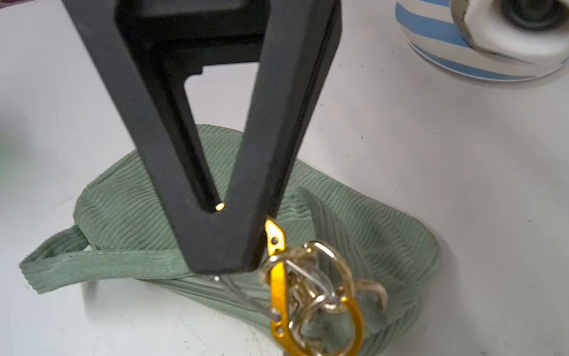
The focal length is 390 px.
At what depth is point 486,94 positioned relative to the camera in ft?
1.26

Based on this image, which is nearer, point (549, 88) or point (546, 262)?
point (546, 262)

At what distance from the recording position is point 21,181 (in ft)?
1.17

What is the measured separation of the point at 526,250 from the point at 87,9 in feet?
1.01

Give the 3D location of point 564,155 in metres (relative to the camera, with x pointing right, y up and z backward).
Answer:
(0.251, 0.018, -0.334)

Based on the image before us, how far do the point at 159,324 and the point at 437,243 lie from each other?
21.0 cm

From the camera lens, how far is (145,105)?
0.09 meters

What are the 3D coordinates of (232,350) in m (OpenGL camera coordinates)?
(-0.034, -0.109, -0.255)

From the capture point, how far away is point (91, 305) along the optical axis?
0.932 feet

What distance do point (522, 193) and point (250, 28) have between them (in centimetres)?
30.1

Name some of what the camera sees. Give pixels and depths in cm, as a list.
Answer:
- orange clip (280, 298): 10.3 cm

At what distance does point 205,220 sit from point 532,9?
0.307 ft

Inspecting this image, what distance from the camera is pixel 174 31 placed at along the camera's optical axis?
10.1 centimetres

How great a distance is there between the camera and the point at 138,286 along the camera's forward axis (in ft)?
0.95

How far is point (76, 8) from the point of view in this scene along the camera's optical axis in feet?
0.30

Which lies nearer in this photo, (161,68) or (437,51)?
(161,68)

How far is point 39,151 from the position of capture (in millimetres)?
376

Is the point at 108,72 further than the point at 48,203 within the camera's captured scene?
No
